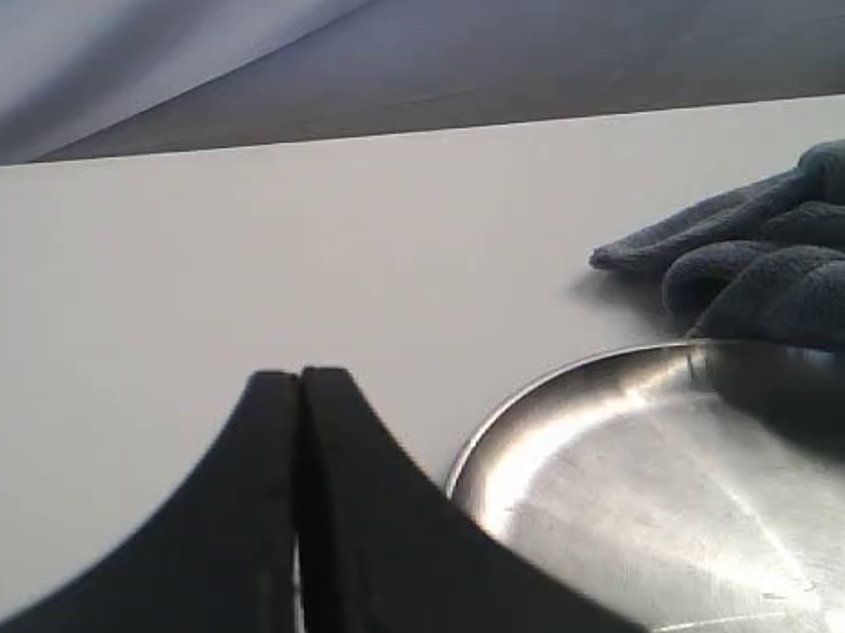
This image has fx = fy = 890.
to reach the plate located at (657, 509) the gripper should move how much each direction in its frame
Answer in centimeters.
Right by 14cm / down by 15cm / forward by 18cm
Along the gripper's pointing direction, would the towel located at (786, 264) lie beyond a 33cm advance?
No
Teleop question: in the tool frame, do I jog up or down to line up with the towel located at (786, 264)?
Down
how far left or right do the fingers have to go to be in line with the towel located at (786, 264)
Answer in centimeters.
Right by 21cm
